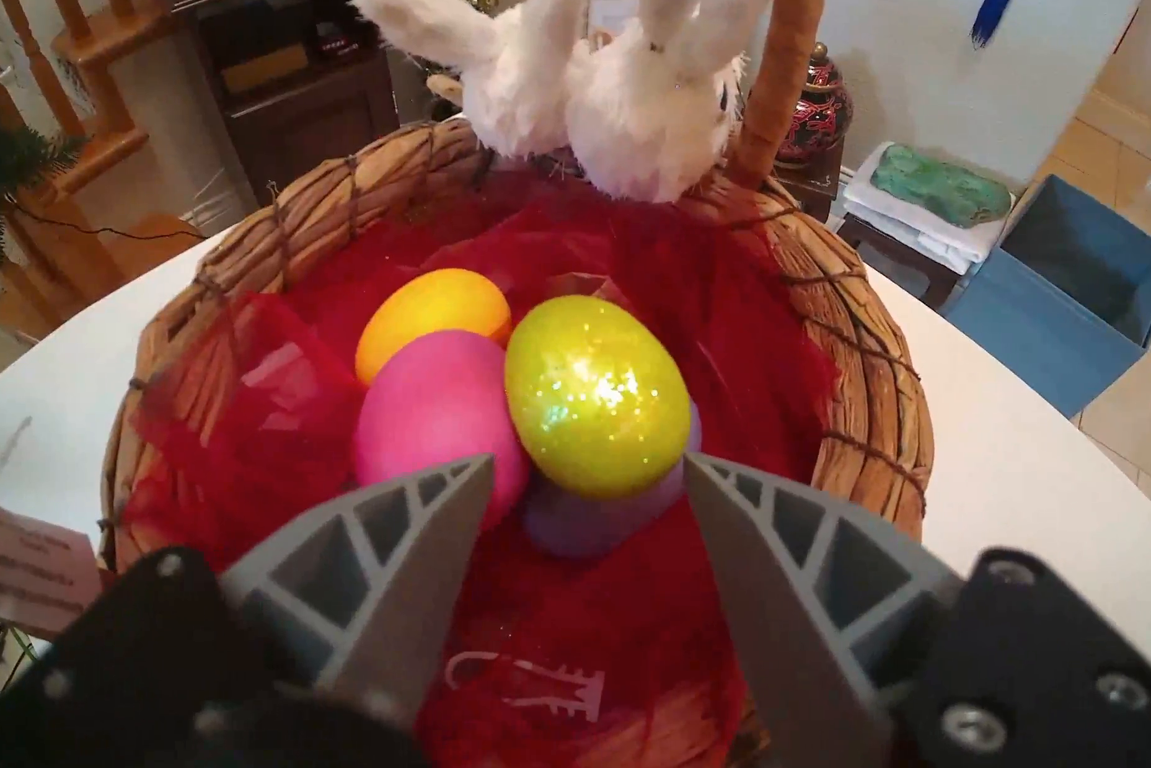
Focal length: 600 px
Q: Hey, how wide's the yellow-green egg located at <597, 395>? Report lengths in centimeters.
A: 3.4
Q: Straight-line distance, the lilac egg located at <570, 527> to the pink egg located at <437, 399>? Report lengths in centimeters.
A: 4.2
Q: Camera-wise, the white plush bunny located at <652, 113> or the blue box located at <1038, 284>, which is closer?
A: white plush bunny
